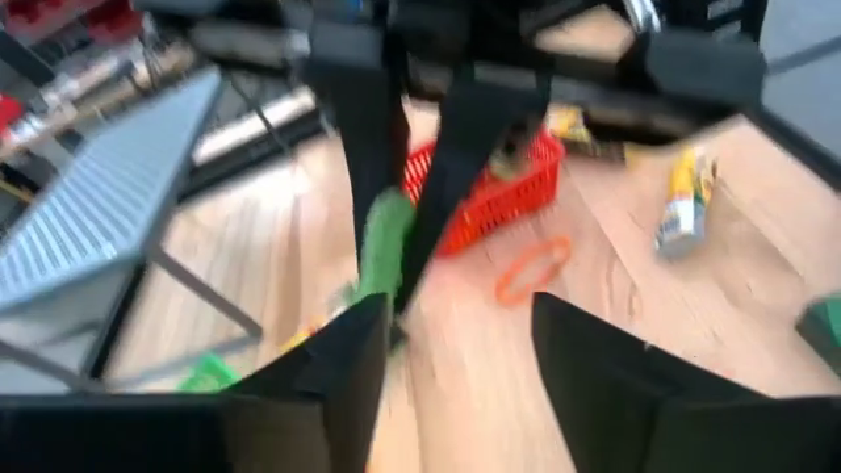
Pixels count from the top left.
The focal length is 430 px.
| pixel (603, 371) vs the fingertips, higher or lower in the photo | lower |
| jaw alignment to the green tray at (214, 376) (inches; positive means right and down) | (-7.5, 7.0) |
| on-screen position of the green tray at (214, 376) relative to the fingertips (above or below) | below |
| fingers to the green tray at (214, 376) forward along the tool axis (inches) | 8.0 |
